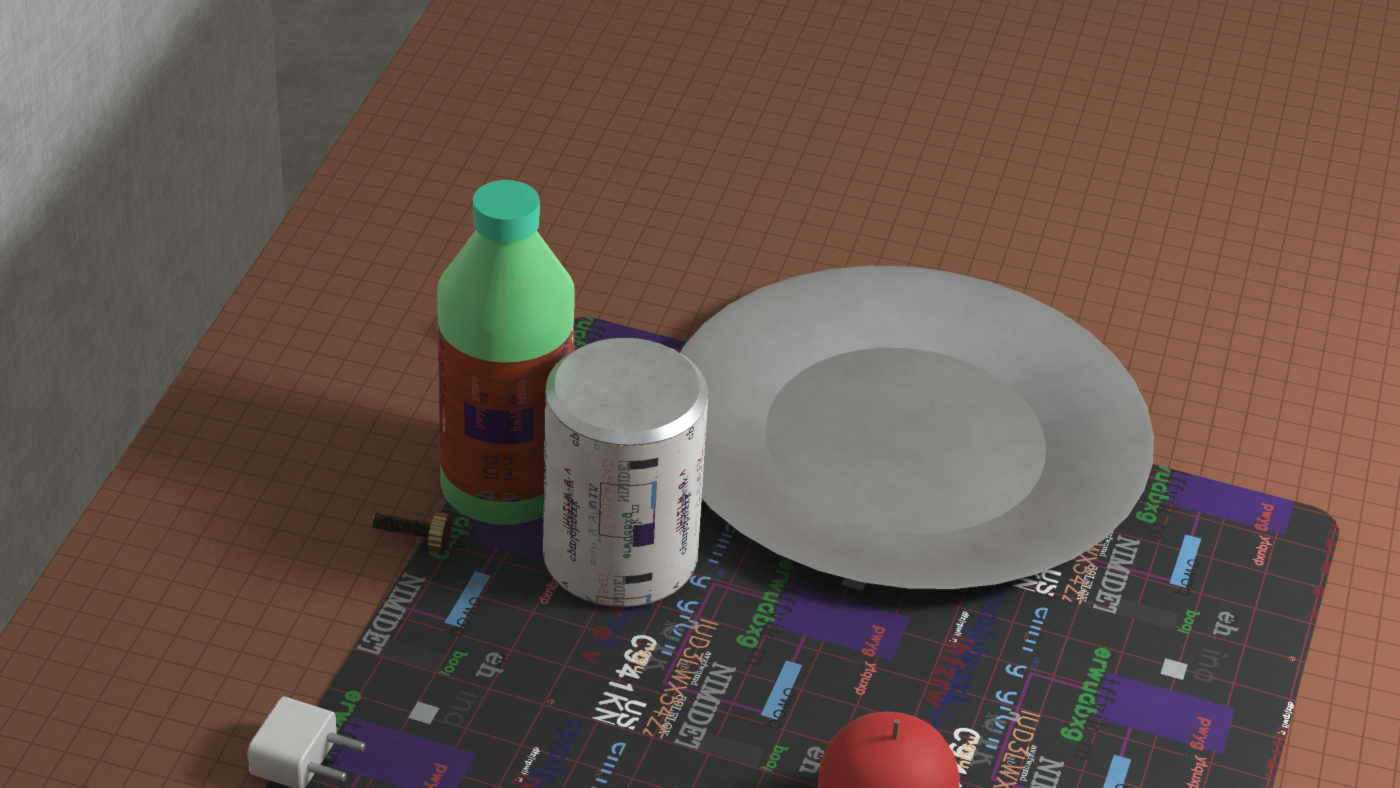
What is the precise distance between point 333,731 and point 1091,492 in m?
0.394

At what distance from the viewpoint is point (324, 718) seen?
1227mm

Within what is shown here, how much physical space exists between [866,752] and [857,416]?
0.917 ft

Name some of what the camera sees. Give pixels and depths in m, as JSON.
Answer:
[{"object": "plate", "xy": [916, 427], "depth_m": 1.419}, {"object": "charger", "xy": [296, 744], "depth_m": 1.215}]

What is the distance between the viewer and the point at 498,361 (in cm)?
128.9

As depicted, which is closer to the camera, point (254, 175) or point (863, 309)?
point (863, 309)

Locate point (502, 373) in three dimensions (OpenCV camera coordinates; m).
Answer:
(-0.091, -0.009, 1.293)

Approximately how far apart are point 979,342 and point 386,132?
0.374 metres

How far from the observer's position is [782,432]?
1.411 metres

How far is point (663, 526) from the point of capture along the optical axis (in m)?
1.285

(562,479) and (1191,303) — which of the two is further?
(1191,303)

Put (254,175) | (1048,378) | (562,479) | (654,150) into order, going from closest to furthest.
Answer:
1. (562,479)
2. (1048,378)
3. (654,150)
4. (254,175)

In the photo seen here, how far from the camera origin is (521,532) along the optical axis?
4.436ft

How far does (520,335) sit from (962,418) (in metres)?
0.264

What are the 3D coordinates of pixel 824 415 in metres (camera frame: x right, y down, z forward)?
(0.063, 0.011, 1.423)

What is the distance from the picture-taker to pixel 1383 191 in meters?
1.604

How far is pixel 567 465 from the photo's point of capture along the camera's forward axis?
1267 millimetres

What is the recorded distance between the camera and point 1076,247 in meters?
1.549
